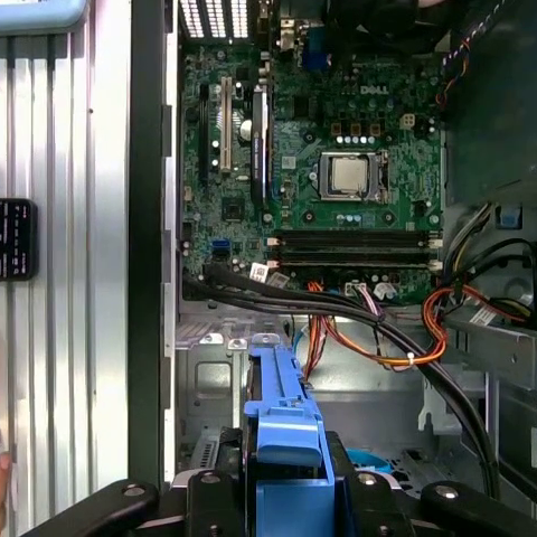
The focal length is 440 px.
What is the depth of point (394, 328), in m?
0.349
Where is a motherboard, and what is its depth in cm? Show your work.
Pixel: (312, 157)
Edge pixels: (311, 45), (311, 280)
Apparent size = 280 − 45 = 235 px
Actual size ≈ 21.3 cm
Distance = focal length × actual size / apparent size = 440 × 21.3 / 235 = 39.9 cm
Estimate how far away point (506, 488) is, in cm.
30.4
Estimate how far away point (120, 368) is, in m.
0.433
